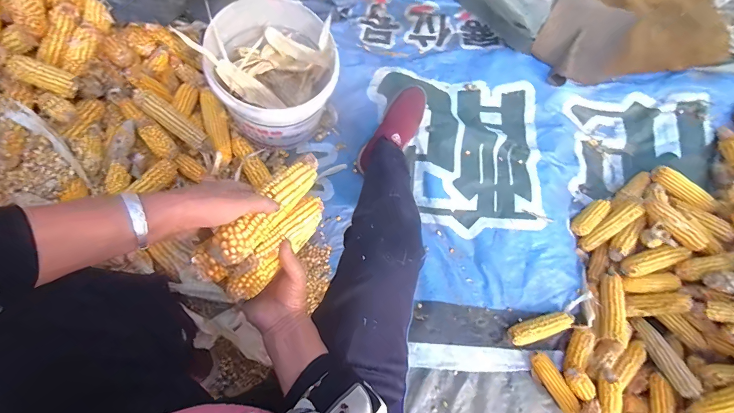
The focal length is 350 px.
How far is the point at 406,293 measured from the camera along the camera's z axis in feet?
1.713

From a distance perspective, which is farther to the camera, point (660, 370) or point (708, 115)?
point (708, 115)

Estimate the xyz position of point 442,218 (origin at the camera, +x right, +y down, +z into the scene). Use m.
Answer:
(0.207, 0.033, 0.969)

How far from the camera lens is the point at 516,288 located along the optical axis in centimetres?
92.7

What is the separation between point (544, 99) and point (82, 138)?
1132mm

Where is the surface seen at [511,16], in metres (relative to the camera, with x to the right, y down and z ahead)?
(0.382, -0.503, 0.932)

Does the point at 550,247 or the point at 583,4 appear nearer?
the point at 550,247

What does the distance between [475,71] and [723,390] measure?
0.951 m

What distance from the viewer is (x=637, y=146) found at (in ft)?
3.404

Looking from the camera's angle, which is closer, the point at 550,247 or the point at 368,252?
the point at 368,252

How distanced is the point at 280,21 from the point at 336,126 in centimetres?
28.1

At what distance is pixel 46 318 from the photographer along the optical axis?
40.3 cm

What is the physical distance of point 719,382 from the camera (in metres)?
0.791

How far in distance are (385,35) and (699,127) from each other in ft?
3.065

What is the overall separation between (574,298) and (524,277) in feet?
0.454

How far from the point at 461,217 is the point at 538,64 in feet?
1.621

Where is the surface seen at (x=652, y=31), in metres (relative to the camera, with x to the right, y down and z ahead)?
(0.805, -0.492, 0.993)

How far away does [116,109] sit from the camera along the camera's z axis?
82.0cm

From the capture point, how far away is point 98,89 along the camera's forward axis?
0.784m

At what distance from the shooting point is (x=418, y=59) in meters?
1.020

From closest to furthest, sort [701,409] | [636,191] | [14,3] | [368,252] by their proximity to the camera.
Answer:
[368,252]
[14,3]
[701,409]
[636,191]

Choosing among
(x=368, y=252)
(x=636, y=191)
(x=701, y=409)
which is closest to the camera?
(x=368, y=252)

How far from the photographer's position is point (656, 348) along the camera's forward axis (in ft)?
2.835
